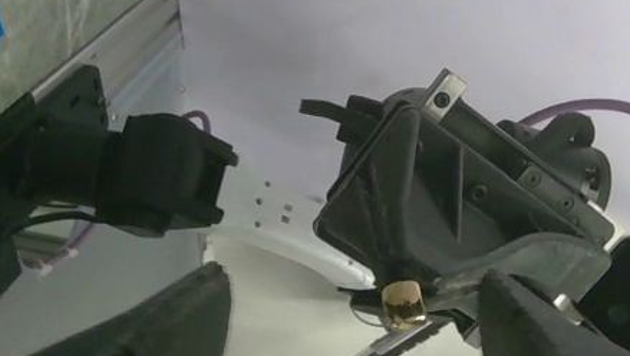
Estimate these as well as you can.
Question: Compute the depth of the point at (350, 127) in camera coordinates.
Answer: From the viewpoint of this photo, the point at (350, 127) is 37.7 cm away.

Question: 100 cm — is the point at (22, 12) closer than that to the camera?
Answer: yes

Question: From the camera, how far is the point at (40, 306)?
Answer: In this image, the depth of the point at (40, 306) is roughly 55.6 cm.

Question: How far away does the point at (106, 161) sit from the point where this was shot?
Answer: The distance from the camera to the point at (106, 161) is 47.3 cm.

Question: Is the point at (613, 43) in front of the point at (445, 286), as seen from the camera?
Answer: no

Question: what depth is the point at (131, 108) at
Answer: The point at (131, 108) lies at roughly 65.4 cm from the camera.

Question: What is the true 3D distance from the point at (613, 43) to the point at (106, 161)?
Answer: The distance of the point at (613, 43) from the point at (106, 161) is about 50.8 cm.

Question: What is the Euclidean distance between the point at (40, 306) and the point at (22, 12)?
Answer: distance from the point at (40, 306) to the point at (22, 12) is roughly 24.7 cm

